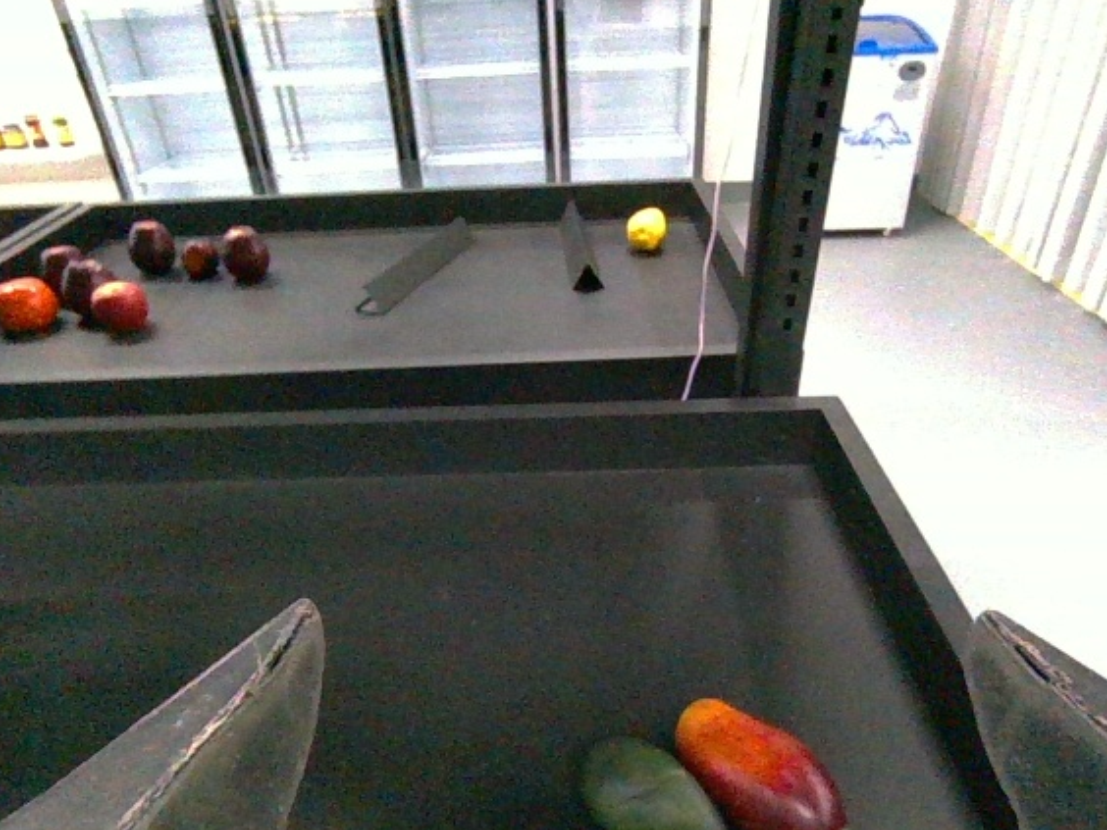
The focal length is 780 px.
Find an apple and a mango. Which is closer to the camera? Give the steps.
Apple: at (118, 303), depth: about 113.6 cm
Mango: at (764, 778), depth: about 47.2 cm
Compare the depths: 47.2 < 113.6
Closer: mango
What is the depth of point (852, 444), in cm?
76.2
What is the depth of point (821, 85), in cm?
67.0
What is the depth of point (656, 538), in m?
0.749
